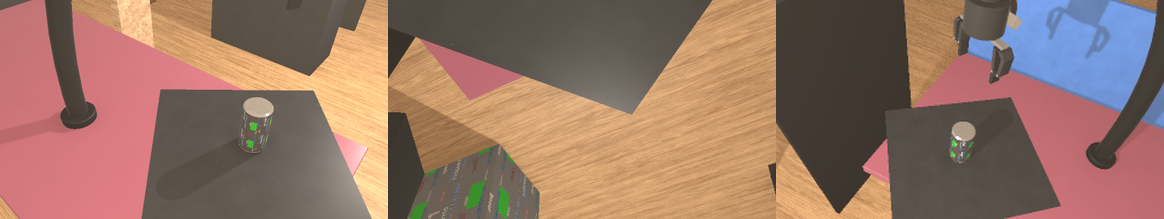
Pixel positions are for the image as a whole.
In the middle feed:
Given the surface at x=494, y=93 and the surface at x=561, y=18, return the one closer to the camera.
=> surface at x=561, y=18
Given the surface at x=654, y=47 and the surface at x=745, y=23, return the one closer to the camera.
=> surface at x=654, y=47
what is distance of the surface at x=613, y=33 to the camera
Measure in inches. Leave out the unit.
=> 18.5
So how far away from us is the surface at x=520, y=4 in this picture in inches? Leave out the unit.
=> 17.3
